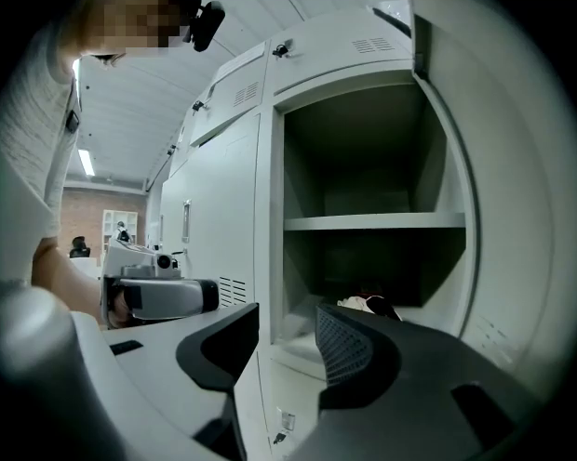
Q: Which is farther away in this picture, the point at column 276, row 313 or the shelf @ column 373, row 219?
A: It would be the point at column 276, row 313.
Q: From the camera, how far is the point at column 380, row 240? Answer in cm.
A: Estimated at 42.2 centimetres.
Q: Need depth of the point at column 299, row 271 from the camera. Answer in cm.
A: The point at column 299, row 271 sits about 30.6 centimetres away.
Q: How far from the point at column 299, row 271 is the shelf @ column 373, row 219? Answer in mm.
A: It's about 196 millimetres.
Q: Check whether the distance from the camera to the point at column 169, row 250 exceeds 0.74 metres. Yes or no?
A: no
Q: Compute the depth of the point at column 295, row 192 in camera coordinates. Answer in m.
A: Close to 0.294 metres.
